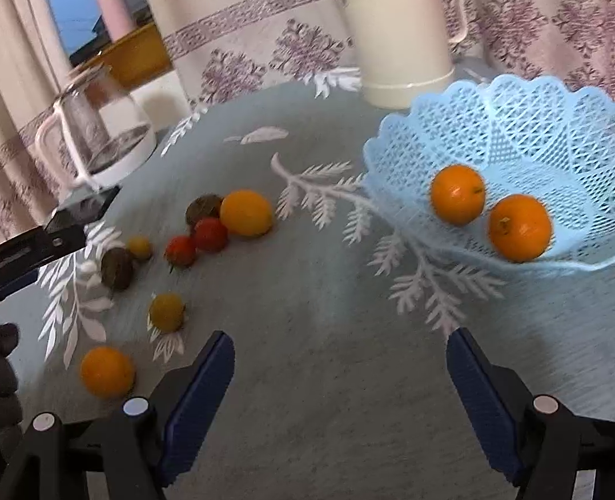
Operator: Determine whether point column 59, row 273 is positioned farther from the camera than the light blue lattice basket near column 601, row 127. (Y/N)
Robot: Y
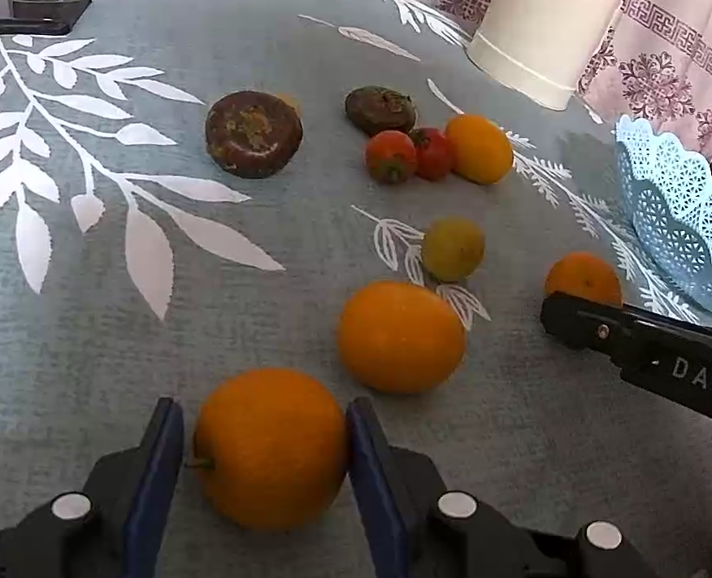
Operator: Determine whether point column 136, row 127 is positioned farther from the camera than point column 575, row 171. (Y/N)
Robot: N
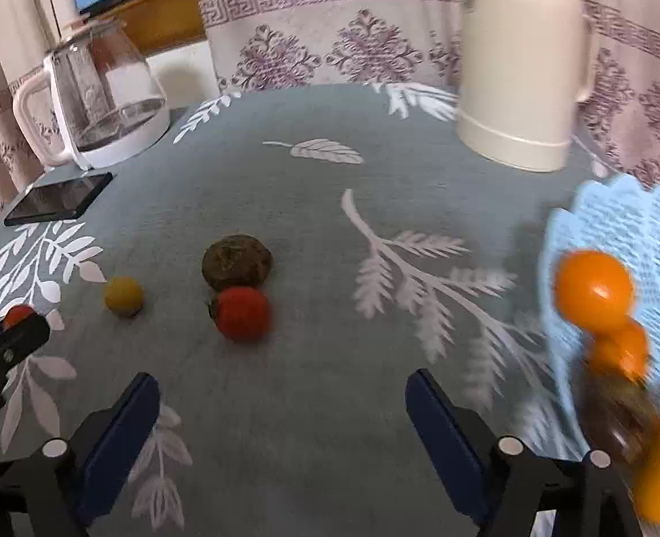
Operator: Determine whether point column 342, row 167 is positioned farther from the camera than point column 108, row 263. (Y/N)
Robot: Y
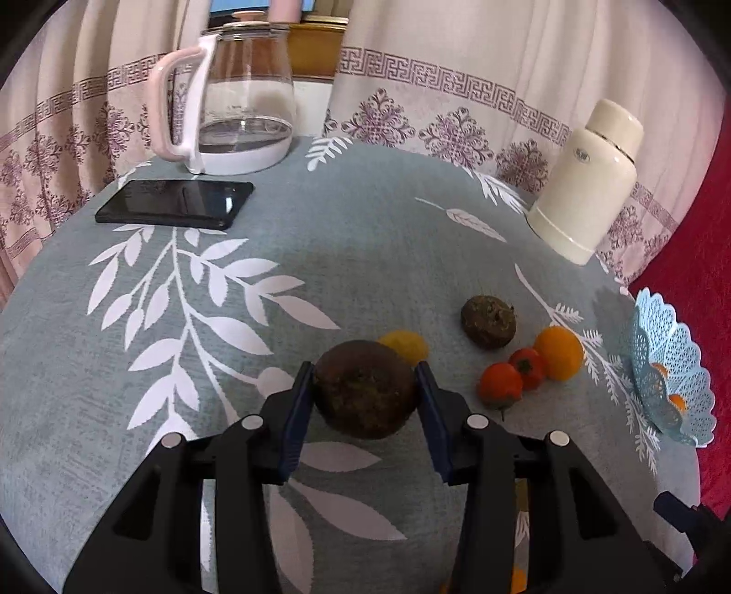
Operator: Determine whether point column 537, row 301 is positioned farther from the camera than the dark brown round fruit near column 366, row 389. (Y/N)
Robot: Y
